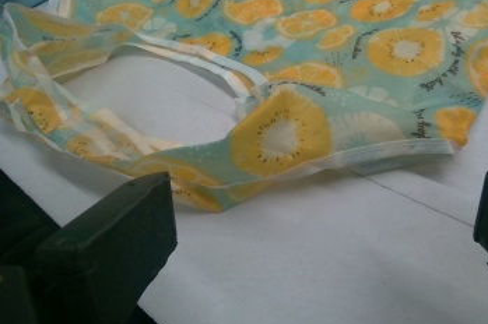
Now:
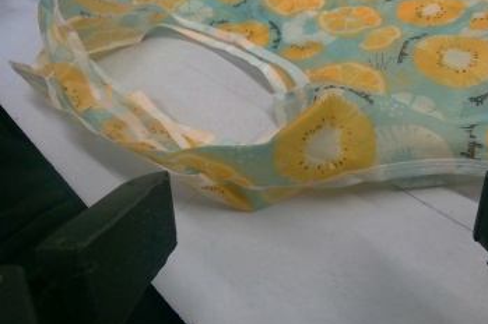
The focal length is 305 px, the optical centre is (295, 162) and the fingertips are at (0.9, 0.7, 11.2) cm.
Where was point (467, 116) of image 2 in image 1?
[419, 102]
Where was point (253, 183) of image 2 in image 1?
[218, 182]
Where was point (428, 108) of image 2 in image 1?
[382, 97]
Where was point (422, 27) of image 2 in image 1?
[374, 23]
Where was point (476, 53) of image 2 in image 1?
[423, 43]
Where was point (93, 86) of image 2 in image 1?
[59, 108]
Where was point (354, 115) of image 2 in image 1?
[307, 107]
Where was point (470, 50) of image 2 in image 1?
[418, 41]
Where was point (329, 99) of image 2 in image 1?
[281, 94]
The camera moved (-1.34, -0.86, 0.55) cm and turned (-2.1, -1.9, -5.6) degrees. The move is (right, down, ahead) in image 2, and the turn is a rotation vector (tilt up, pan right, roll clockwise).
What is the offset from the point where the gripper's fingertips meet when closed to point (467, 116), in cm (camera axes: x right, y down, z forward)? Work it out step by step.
Same point in image 1: (419, 102)
Lens distortion: small
Corrected for the turn = (419, 102) rotated by (2.1, 1.9, 5.6) degrees = (438, 103)
Parallax in x = 438 - 467 = -29 px
Pixels from centre = 438 - 295 = 143 px
Depth = (focal length * move right - pixels from centre * move ahead) / parallax = (305 * (-1.34) - 143 * 0.55) / (-29) = (-408.7 - 78.65) / (-29) = -487.35 / (-29) = 16.8 cm
Right of the camera = (x - centre x) * depth / focal length = (467 - 295) * 16.8 / 305 = 9.5 cm
Down from the camera = (y - centre y) * depth / focal length = (116 - 162) * 16.8 / 305 = -2.5 cm
From the fingertips = (right, down, depth) - fingertips = (9.5, -2.5, 16.8) - (0.9, 0.7, 11.2) = (8.6, -3.2, 5.6) cm
Between the fingers? no
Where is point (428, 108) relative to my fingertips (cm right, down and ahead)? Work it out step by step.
Same point in image 1: (382, 97)
Lens distortion: small
Corrected for the turn = (382, 97) rotated by (2.1, 1.9, 5.6) degrees = (400, 94)
Parallax in x = 400 - 428 = -28 px
Pixels from centre = 400 - 295 = 105 px
Depth = (focal length * move right - pixels from centre * move ahead) / parallax = (305 * (-1.34) - 105 * 0.55) / (-28) = (-408.7 - 57.75) / (-28) = -466.45 / (-28) = 16.7 cm
Right of the camera = (x - centre x) * depth / focal length = (428 - 295) * 16.7 / 305 = 7.3 cm
Down from the camera = (y - centre y) * depth / focal length = (108 - 162) * 16.7 / 305 = -3.0 cm
From the fingertips = (right, down, depth) - fingertips = (7.3, -3.0, 16.7) - (0.9, 0.7, 11.2) = (6.4, -3.7, 5.5) cm
Between the fingers? no
